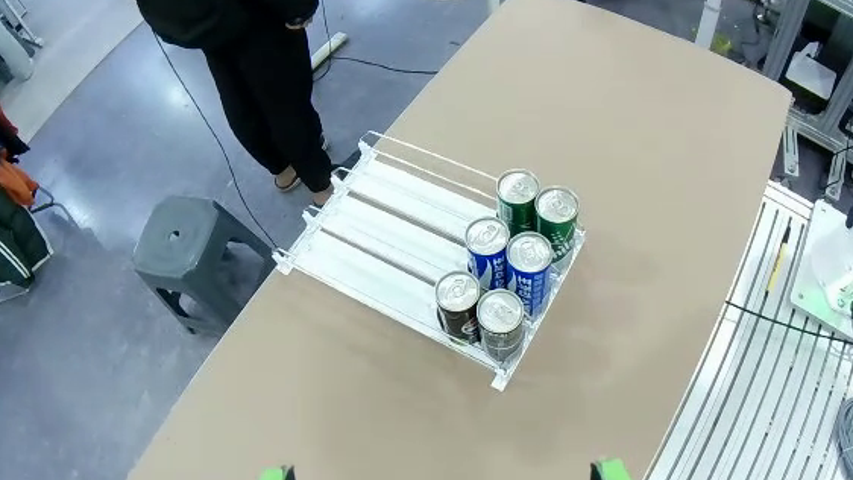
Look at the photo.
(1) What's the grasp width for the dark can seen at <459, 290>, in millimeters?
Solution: 42
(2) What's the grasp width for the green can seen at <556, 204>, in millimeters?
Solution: 45
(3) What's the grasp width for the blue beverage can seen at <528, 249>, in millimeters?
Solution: 46
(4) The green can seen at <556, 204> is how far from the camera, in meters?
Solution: 0.620
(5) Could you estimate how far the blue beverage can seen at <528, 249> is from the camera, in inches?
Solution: 23.6
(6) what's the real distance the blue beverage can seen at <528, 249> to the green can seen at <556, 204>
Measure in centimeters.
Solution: 7.0
